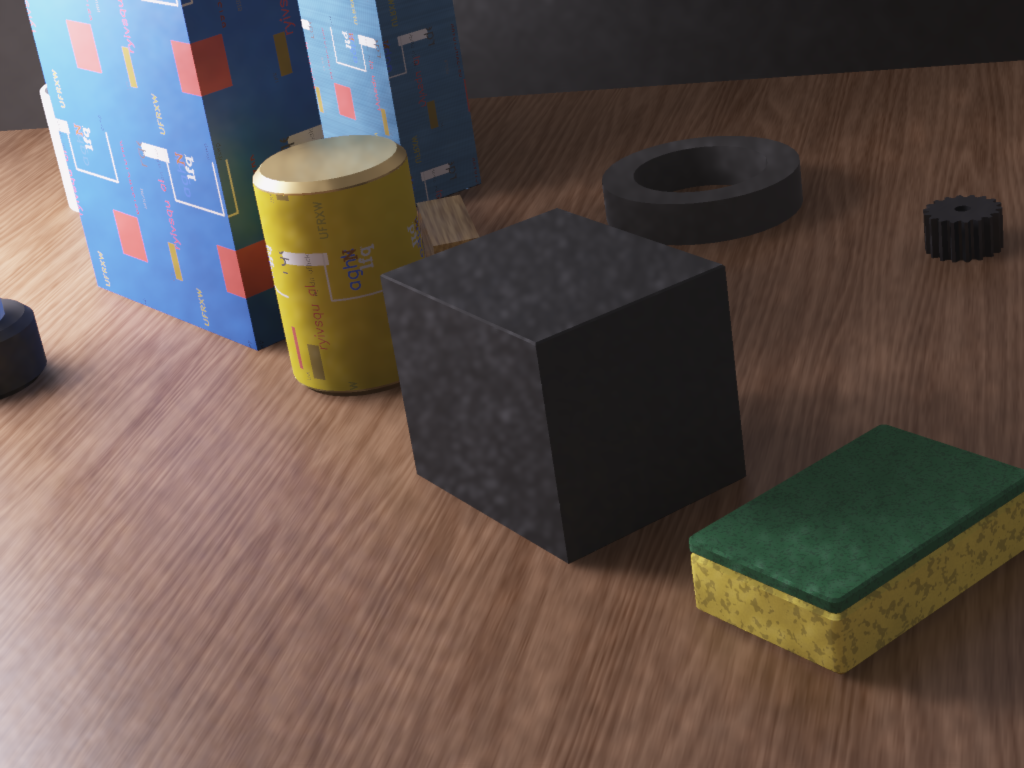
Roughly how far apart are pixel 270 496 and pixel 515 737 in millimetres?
226

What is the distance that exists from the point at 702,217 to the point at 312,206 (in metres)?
0.248

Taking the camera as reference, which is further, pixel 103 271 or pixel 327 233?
pixel 103 271

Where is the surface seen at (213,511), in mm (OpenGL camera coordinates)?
(-130, -56, -806)

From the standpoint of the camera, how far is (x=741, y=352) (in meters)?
0.876

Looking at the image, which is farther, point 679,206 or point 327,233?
point 679,206

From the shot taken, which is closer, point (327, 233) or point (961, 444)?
point (961, 444)

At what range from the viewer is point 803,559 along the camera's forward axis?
25.27 inches

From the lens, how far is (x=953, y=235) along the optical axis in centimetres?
93.0

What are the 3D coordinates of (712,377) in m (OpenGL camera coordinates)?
(0.080, 0.003, -0.738)

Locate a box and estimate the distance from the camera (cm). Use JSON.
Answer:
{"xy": [568, 378], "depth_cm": 69.5}

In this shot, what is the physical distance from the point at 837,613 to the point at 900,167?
51.0cm

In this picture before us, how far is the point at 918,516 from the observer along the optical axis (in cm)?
65.7

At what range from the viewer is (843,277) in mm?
939

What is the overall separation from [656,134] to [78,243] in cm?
37.4

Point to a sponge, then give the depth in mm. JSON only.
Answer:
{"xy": [860, 545], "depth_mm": 645}

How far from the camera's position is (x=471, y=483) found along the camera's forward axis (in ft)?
2.516

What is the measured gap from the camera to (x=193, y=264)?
978 millimetres

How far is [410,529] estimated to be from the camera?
0.766m
